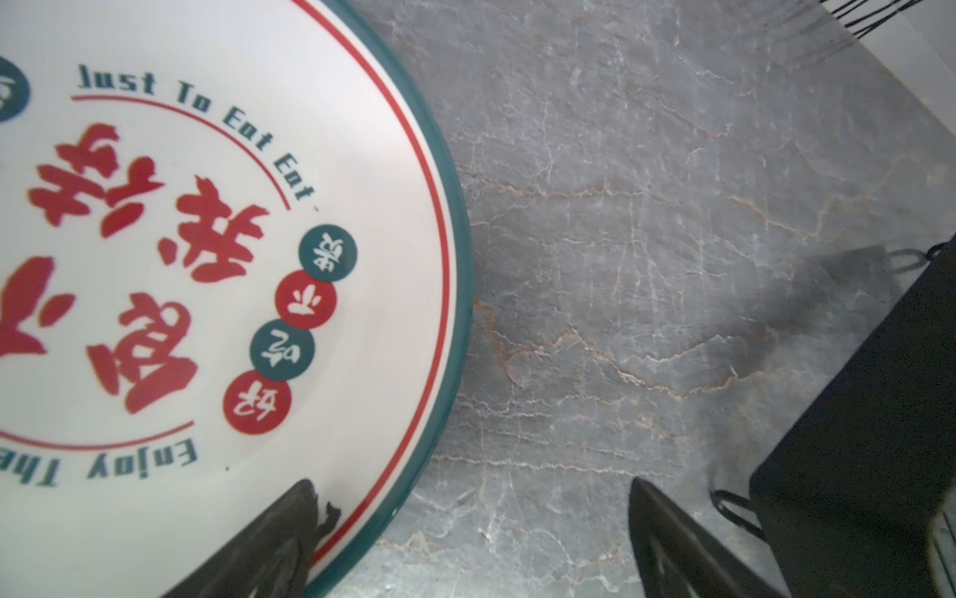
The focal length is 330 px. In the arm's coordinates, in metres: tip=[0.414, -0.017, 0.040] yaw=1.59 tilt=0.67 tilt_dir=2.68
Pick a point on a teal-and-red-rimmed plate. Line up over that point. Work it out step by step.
Teal-and-red-rimmed plate: pixel (207, 258)
Going straight down, the gripper lands at: (445, 453)
Offset right in the picture ≈ -0.077 m
Offset up in the picture ≈ 0.064 m
Picture right, in the arm's axes = (cos(yaw), sin(yaw)) = (cos(1.59), sin(1.59)) = (-0.019, 1.000)
Picture up, in the arm's axes = (-sin(yaw), cos(yaw)) = (-1.000, -0.019)
Move = offset right * picture right + offset up * picture up = -0.077 * (-0.019, 1.000) + 0.064 * (-1.000, -0.019) = (-0.063, -0.078) m
Target = tip + move = (0.414, -0.017) + (-0.063, -0.078) = (0.351, -0.095) m
Distance to move = sqrt((-0.063)^2 + (-0.078)^2) = 0.100 m
Lined up already (within 0.02 m)? 0.100 >= 0.02, so no
